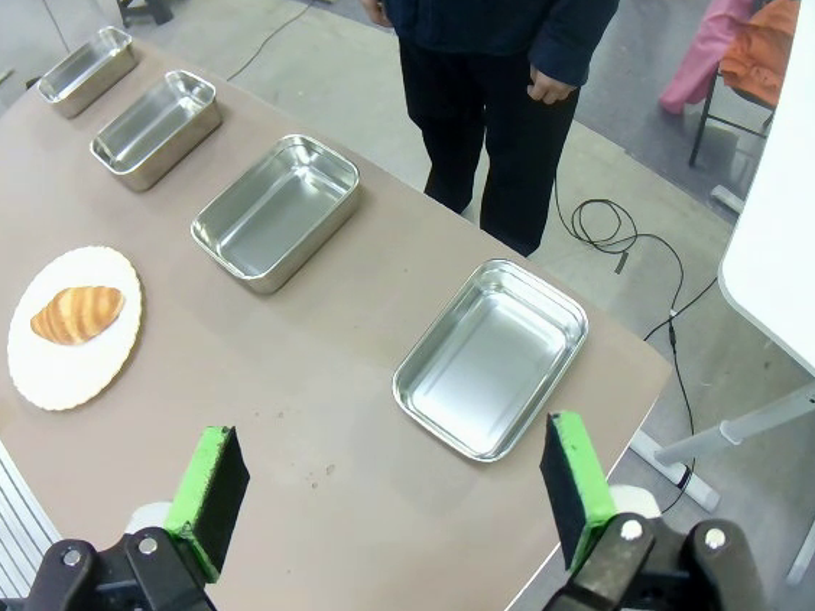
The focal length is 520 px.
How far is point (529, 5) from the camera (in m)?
0.65
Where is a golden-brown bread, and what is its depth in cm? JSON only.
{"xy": [80, 314], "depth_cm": 56.3}
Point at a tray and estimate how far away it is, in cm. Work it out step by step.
Position in the image: (474, 382)
Opposite edges: (437, 319), (546, 398)
Span in pixels = sqrt((546 - 437)^2 + (398 - 319)^2) = 135 px
Physical span ≈ 13.7 cm
Distance = focal length * physical span / span in pixels = 520 * 13.7 / 135 = 52.8 cm
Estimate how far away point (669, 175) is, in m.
1.66
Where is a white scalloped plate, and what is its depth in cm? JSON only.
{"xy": [57, 376], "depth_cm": 56.1}
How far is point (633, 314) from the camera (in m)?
1.47
